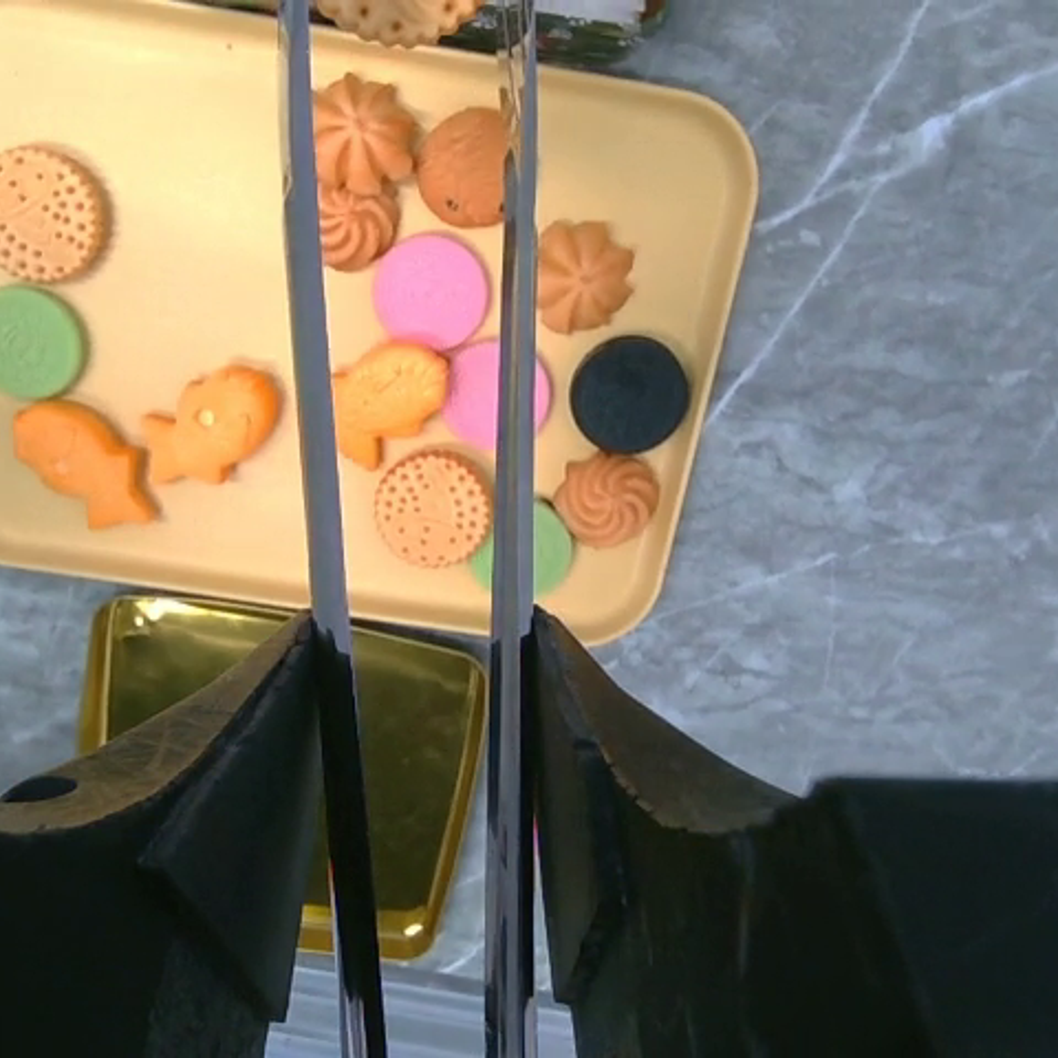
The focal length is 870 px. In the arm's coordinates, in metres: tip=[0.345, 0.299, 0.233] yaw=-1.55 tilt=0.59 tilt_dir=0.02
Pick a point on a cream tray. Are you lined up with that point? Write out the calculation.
Cream tray: pixel (179, 135)
Going straight down, the gripper lands at: (449, 423)
Offset right in the picture ≈ -0.101 m
Offset up in the picture ≈ 0.107 m
Picture right, in the arm's axes = (cos(yaw), sin(yaw)) = (cos(-1.55), sin(-1.55)) = (0.021, -1.000)
Picture up, in the arm's axes = (-sin(yaw), cos(yaw)) = (1.000, 0.021)
Move = offset right * picture right + offset up * picture up = -0.101 * (0.021, -1.000) + 0.107 * (1.000, 0.021) = (0.105, 0.103) m
New position = tip + move = (0.345, 0.299) + (0.105, 0.103) = (0.450, 0.402) m
Length of the move = sqrt(0.105^2 + 0.103^2) = 0.147 m
Lined up (within 0.02 m)? 0.147 >= 0.02, so no
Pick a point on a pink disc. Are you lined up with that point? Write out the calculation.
Pink disc: pixel (433, 287)
Going straight down, the gripper lands at: (449, 423)
Offset right in the picture ≈ -0.007 m
Offset up in the picture ≈ 0.052 m
Picture right, in the arm's axes = (cos(yaw), sin(yaw)) = (cos(-1.55), sin(-1.55)) = (0.021, -1.000)
Picture up, in the arm's axes = (-sin(yaw), cos(yaw)) = (1.000, 0.021)
Move = offset right * picture right + offset up * picture up = -0.007 * (0.021, -1.000) + 0.052 * (1.000, 0.021) = (0.052, 0.008) m
New position = tip + move = (0.345, 0.299) + (0.052, 0.008) = (0.397, 0.307) m
Length of the move = sqrt(0.052^2 + 0.008^2) = 0.053 m
Lined up (within 0.02 m)? 0.053 >= 0.02, so no
